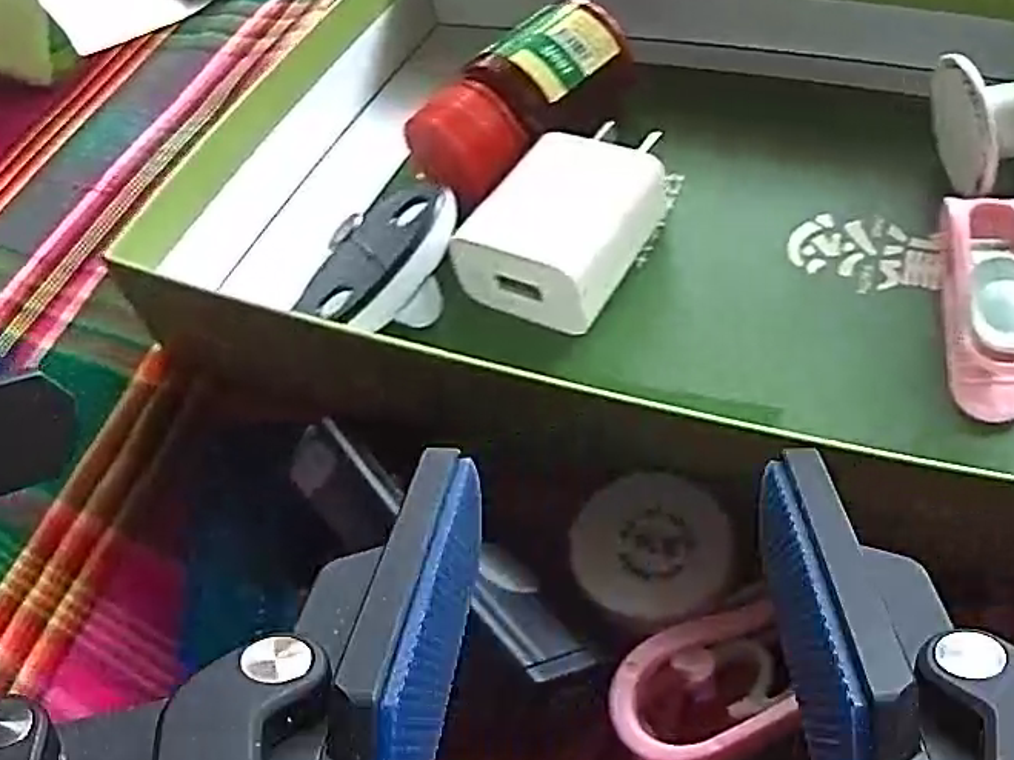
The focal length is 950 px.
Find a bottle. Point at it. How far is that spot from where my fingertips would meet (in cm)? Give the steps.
Where the fingertips would meet: at (618, 501), depth: about 12.9 cm
Bottle: at (560, 71), depth: about 22.6 cm
Forward = object depth - fingertip depth = 22.6 - 12.9 = 9.7 cm
Right of the fingertips: about -1.3 cm
Down from the fingertips: about -7.7 cm
Total distance = sqrt(forward^2 + right^2 + down^2) = sqrt(9.7^2 + (-1.3)^2 + (-7.7)^2) = 12.5 cm
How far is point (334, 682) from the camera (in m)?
0.076
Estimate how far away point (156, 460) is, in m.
0.194
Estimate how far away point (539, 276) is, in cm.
19.2
